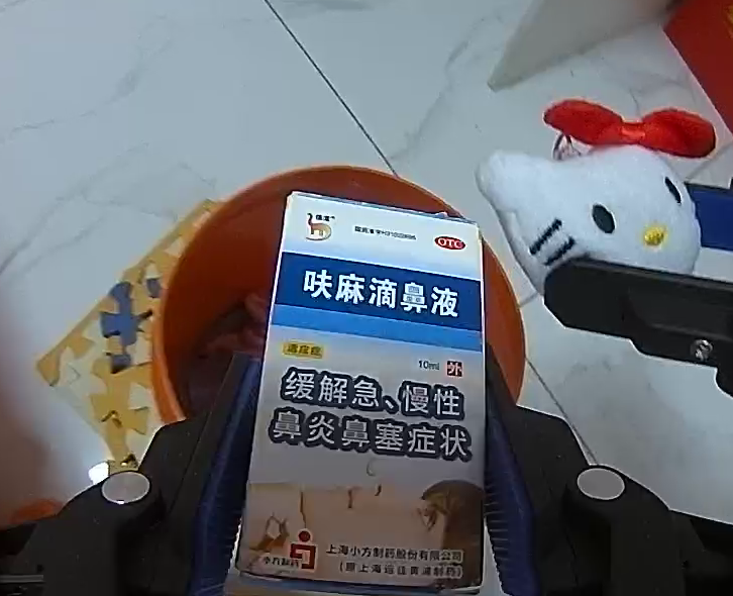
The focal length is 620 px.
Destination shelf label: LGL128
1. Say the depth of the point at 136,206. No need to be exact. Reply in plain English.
The depth is 720 millimetres.
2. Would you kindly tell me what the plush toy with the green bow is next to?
Its bow is actually red.
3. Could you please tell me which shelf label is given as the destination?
The destination shelf label is LGL128.
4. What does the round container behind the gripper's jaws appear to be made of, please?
It looks like plastic.
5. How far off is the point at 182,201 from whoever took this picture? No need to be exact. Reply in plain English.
734 millimetres or so.
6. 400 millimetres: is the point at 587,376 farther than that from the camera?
Yes.
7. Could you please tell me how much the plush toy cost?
Sorry, the photo can't show that.
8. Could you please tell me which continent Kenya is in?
Kenya is in Africa.
